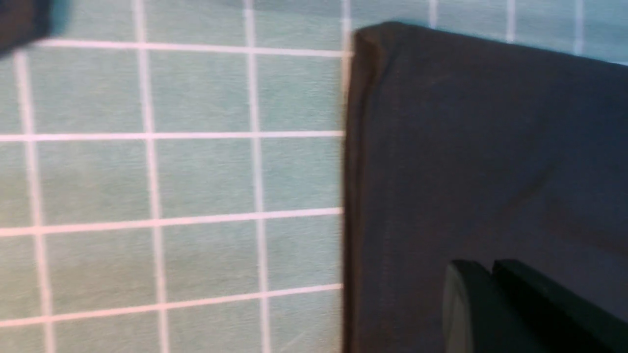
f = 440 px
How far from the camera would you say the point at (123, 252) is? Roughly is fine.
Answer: Approximately 197 mm.
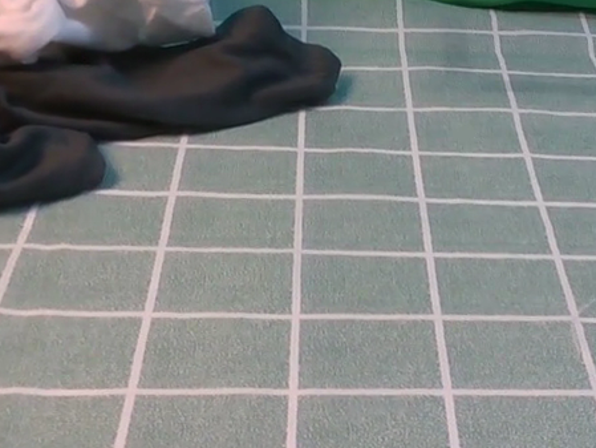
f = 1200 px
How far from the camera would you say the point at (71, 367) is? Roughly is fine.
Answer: Approximately 378 mm.
